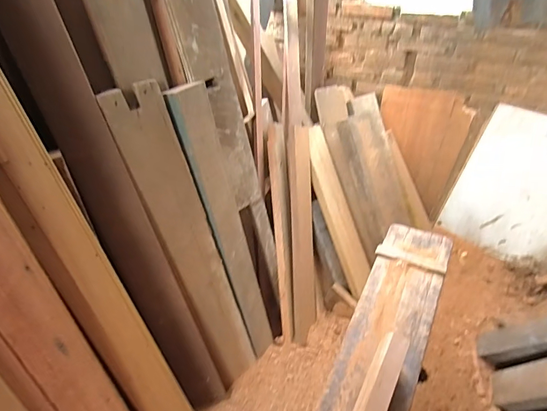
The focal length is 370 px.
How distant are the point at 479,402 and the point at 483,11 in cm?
137.0

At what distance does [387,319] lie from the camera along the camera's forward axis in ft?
3.115

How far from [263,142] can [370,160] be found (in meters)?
0.438

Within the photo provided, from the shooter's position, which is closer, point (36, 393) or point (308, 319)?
point (36, 393)

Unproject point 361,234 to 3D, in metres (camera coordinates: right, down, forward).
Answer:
(0.369, 0.122, 1.551)

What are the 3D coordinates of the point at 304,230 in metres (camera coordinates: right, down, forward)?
(0.114, 0.095, 1.382)

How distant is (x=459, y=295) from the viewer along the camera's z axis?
1550 millimetres

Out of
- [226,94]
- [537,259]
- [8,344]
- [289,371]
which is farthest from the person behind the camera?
[537,259]

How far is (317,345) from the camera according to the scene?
53.92 inches

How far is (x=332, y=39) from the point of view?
1659mm

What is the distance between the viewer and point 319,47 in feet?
4.734

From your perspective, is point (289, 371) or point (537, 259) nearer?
point (289, 371)

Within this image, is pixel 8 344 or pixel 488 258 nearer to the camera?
pixel 8 344

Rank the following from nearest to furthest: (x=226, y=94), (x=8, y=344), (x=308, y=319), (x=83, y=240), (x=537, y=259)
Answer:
1. (x=8, y=344)
2. (x=83, y=240)
3. (x=226, y=94)
4. (x=308, y=319)
5. (x=537, y=259)

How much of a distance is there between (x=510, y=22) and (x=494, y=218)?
2.680 feet

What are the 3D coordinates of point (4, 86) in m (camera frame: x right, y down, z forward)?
(-0.469, -0.208, 0.644)

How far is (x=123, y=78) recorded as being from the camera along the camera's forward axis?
83.4 cm

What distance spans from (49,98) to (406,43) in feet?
4.414

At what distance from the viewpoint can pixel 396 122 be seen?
1752 millimetres

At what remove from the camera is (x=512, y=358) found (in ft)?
4.149

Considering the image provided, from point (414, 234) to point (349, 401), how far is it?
55.1 centimetres

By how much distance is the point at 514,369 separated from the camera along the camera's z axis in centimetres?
125.8

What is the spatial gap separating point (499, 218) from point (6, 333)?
1826 millimetres
